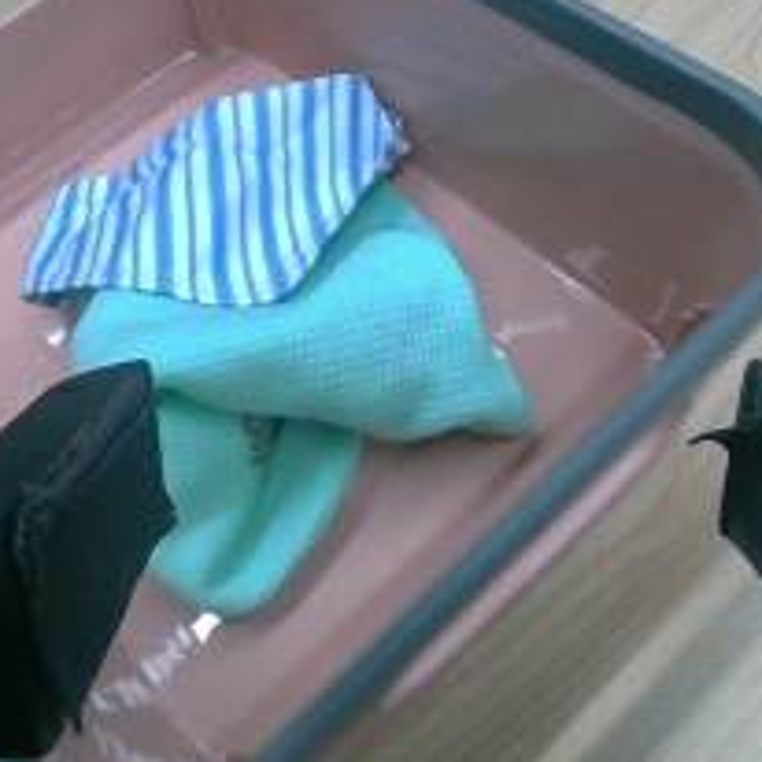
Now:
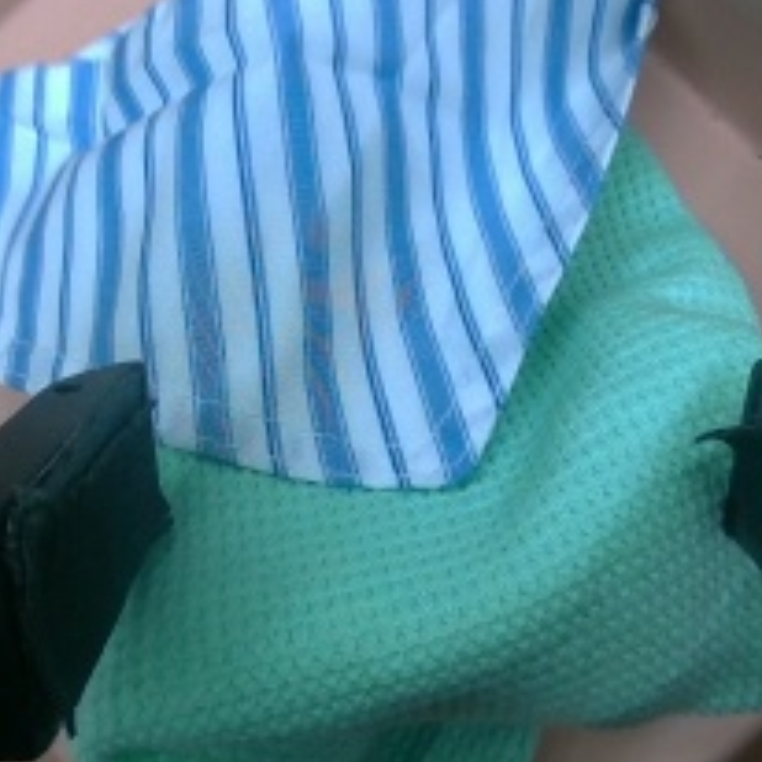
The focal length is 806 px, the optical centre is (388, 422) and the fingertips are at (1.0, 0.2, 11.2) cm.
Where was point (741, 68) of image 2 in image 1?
[454, 168]
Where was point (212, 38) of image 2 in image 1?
[178, 141]
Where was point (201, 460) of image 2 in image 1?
[156, 295]
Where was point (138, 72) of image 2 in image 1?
[143, 163]
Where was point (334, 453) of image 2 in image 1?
[223, 293]
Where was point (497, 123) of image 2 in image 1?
[313, 174]
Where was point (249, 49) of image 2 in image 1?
[195, 142]
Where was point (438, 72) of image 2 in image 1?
[290, 158]
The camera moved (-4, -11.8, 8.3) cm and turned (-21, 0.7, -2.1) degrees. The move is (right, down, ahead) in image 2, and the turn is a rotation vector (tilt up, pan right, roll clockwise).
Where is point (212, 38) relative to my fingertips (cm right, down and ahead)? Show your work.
Match in image 1: (178, 141)
Lens distortion: small
With the camera's turn undone = (178, 141) rotated by (21, -0.7, 2.1) degrees = (135, -272)
Shift in y = -272 − 38 = -310 px
Pixels from centre = -272 − 422 = -694 px
Depth = (focal length × move down − pixels from centre × move ahead) / shift = (806 × (-11.8) − (-694) × 8.3) / (-310) = (-9510.8 − (-5760.2)) / (-310) = -3750.6 / (-310) = 12.1 cm
Right of the camera = (x − centre x) × depth / focal length = (212 − 388) × 12.1 / 806 = -2.6 cm
Down from the camera = (y − centre y) × depth / focal length = (38 − 422) × 12.1 / 806 = -5.8 cm
From the fingertips = (right, down, depth) − fingertips = (-2.6, -5.8, 12.1) − (1.0, 0.2, 11.2) = (-3.6, -6.0, 0.9) cm
Would closing now pinch that exact spot? no
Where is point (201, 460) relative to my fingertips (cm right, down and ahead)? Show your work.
Match in image 1: (156, 295)
Lens distortion: small
With the camera's turn undone = (156, 295) rotated by (21, -0.7, 2.1) degrees = (123, -54)
Shift in y = -54 − 460 = -514 px
Pixels from centre = -54 − 422 = -476 px
Depth = (focal length × move down − pixels from centre × move ahead) / shift = (806 × (-11.8) − (-476) × 8.3) / (-514) = (-9510.8 − (-3950.8)) / (-514) = -5560 / (-514) = 10.8 cm
Right of the camera = (x − centre x) × depth / focal length = (201 − 388) × 10.8 / 806 = -2.5 cm
Down from the camera = (y − centre y) × depth / focal length = (460 − 422) × 10.8 / 806 = 0.5 cm
From the fingertips = (right, down, depth) − fingertips = (-2.5, 0.5, 10.8) − (1.0, 0.2, 11.2) = (-3.5, 0.3, -0.4) cm
Would closing now pinch that exact spot? maybe
